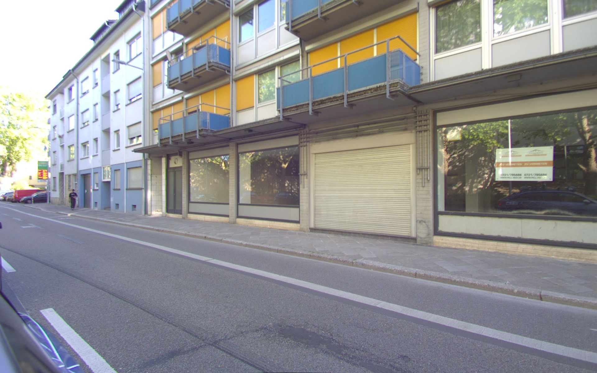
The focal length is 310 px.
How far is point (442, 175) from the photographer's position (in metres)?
8.05

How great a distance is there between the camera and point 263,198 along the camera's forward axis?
19633 millimetres

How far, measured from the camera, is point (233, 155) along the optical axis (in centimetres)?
1313

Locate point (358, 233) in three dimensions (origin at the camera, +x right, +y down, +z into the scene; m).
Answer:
(1.92, 1.39, 9.16)

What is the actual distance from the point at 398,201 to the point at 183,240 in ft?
22.5

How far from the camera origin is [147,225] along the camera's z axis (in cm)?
1409

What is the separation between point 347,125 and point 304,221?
339 cm

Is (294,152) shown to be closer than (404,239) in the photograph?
No

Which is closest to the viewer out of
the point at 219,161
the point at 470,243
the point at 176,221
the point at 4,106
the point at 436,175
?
the point at 470,243

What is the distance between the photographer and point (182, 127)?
1312cm

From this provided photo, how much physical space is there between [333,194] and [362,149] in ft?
5.40

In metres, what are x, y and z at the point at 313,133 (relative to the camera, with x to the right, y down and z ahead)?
(0.65, -1.68, 10.40)

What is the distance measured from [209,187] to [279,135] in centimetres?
692

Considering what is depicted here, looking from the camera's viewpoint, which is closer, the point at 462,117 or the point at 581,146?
the point at 462,117

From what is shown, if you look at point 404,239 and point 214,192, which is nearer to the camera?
point 404,239

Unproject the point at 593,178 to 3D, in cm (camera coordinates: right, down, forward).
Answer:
(1539, -36, 1593)

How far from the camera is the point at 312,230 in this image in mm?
10374

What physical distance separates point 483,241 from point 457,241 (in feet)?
1.76

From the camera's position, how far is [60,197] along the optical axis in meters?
34.1

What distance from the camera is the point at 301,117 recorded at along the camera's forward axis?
940cm

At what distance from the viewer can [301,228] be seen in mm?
10644

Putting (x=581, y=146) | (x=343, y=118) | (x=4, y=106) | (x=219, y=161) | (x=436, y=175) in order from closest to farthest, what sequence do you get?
(x=436, y=175)
(x=343, y=118)
(x=581, y=146)
(x=219, y=161)
(x=4, y=106)

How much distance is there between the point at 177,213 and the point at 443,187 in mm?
13036
